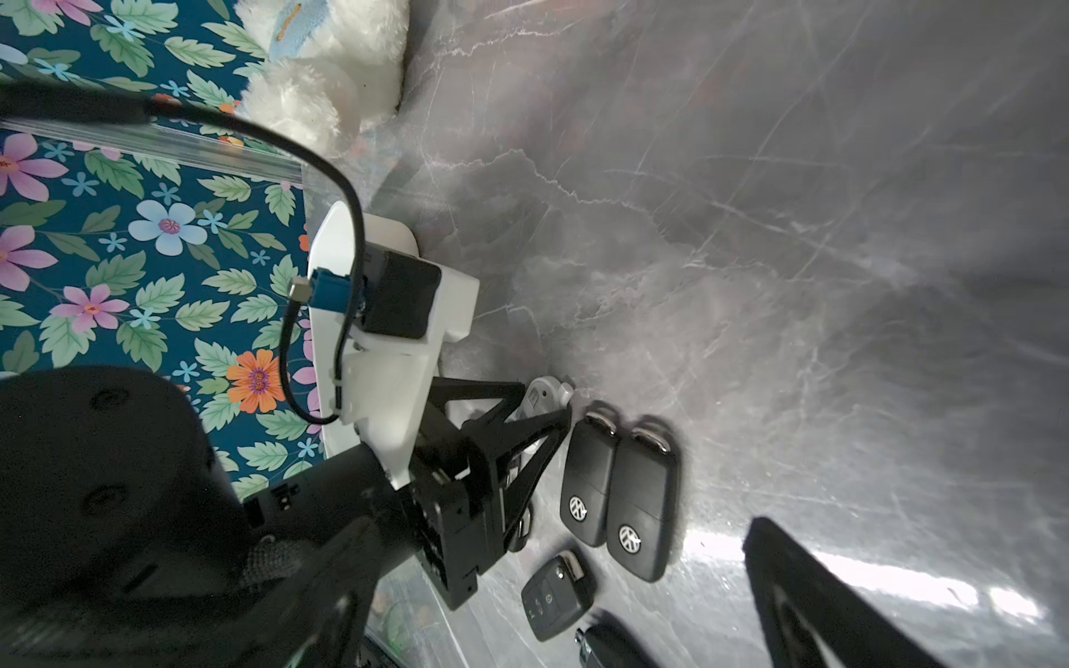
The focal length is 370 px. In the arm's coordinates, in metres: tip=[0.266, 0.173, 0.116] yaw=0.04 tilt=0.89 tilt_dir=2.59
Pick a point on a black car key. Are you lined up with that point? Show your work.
Black car key: pixel (643, 485)
Spot straight below the gripper: (722, 444)
Error right in the image ≈ -0.032 m
Error up in the image ≈ -0.024 m
Image right, in the arm's axes = (cos(yaw), sin(yaw)) = (cos(0.04), sin(0.04)) = (0.999, 0.040)
Image up, in the arm's axes = (-sin(yaw), cos(yaw)) = (-0.040, 0.999)
Move = error right × image right + error up × image up = -0.032 × (0.999, 0.040) + (-0.024) × (-0.040, 0.999) = (-0.031, -0.025) m
Target = tip + move = (0.266, 0.173) + (-0.031, -0.025) = (0.235, 0.148) m
Distance to move = √((-0.031)² + (-0.025)²) = 0.040 m
Lined up (within 0.02 m)? 0.040 ≥ 0.02, so no
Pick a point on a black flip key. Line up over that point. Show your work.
Black flip key: pixel (558, 590)
Spot straight below the gripper: (722, 444)
Error right in the image ≈ -0.089 m
Error up in the image ≈ -0.101 m
Image right, in the arm's axes = (cos(yaw), sin(yaw)) = (cos(0.04), sin(0.04)) = (0.999, 0.040)
Image up, in the arm's axes = (-sin(yaw), cos(yaw)) = (-0.040, 0.999)
Move = error right × image right + error up × image up = -0.089 × (0.999, 0.040) + (-0.101) × (-0.040, 0.999) = (-0.085, -0.104) m
Target = tip + move = (0.266, 0.173) + (-0.085, -0.104) = (0.181, 0.069) m
Distance to move = √((-0.085)² + (-0.104)²) = 0.134 m
Lined up before moving (within 0.02 m)? 0.134 ≥ 0.02, so no
